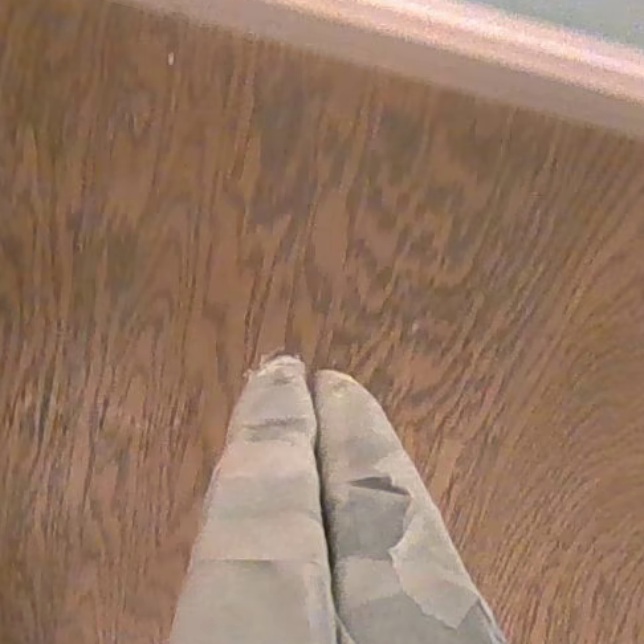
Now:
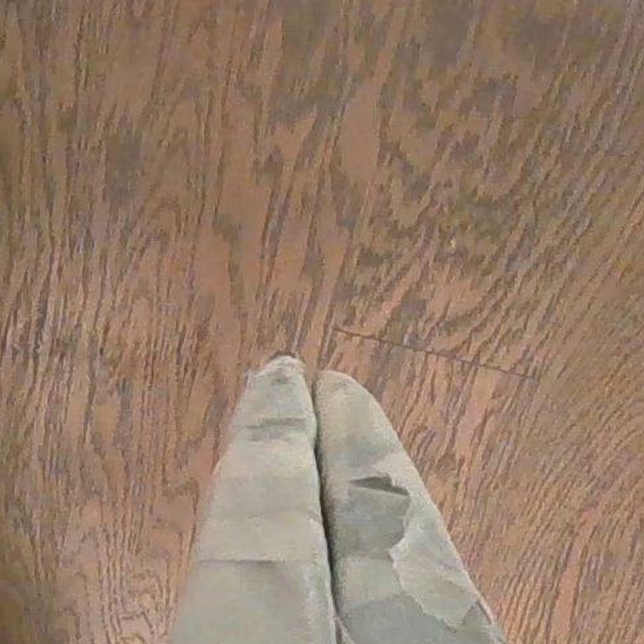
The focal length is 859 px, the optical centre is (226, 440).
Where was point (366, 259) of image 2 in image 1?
[338, 339]
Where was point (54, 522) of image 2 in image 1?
[54, 585]
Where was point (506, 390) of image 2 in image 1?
[469, 457]
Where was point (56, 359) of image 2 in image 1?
[59, 431]
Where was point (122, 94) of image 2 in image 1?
[123, 200]
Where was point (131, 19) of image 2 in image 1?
[131, 137]
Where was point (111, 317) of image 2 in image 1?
[111, 393]
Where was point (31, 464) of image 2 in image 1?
[34, 529]
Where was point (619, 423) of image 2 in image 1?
[573, 487]
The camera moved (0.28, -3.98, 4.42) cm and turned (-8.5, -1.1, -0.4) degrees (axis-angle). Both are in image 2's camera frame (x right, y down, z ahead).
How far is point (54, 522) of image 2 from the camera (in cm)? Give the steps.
In image 1: (54, 585)
Lens distortion: small
Without the rotation = (54, 585) rotated by (8.5, 1.1, 0.4) degrees = (73, 455)
Disparity in y = 455 - 522 = -67 px
Pixels from centre = 455 - 440 = 15 px
Depth = (focal length × move down - pixels from centre × move ahead) / disparity = (859 × (-3.98) - 15 × 4.42) / (-67) = (-3418.82 - 66.3) / (-67) = -3485.12 / (-67) = 52.0 cm
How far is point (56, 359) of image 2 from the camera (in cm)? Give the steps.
In image 1: (59, 431)
Lens distortion: small
Without the rotation = (59, 431) rotated by (8.5, 1.1, 0.4) degrees = (75, 302)
Disparity in y = 302 - 359 = -57 px
Pixels from centre = 302 - 440 = -138 px
Depth = (focal length × move down - pixels from centre × move ahead) / disparity = (859 × (-3.98) - (-138) × 4.42) / (-57) = (-3418.82 - (-609.96)) / (-57) = -2808.86 / (-57) = 49.3 cm
